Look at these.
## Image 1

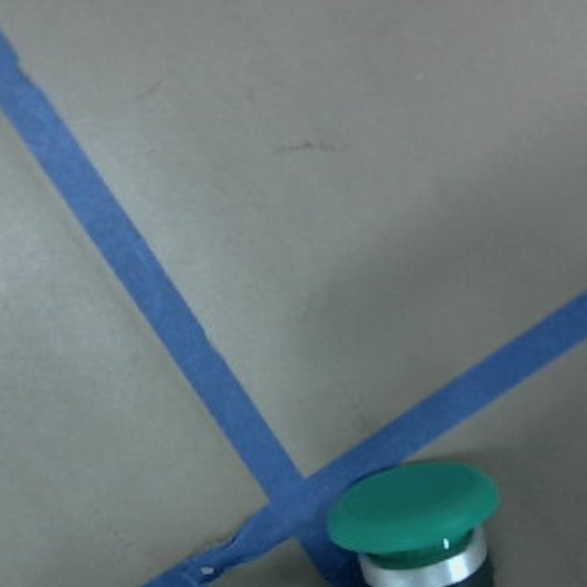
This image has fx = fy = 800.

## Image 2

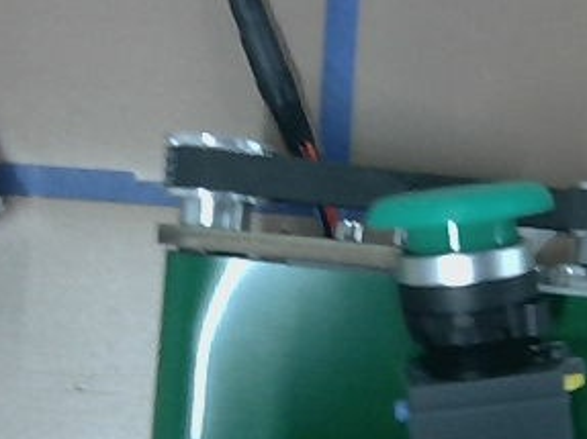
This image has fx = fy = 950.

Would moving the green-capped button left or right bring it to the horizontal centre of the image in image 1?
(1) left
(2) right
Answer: (1) left
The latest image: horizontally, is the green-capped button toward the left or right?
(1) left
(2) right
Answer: (2) right
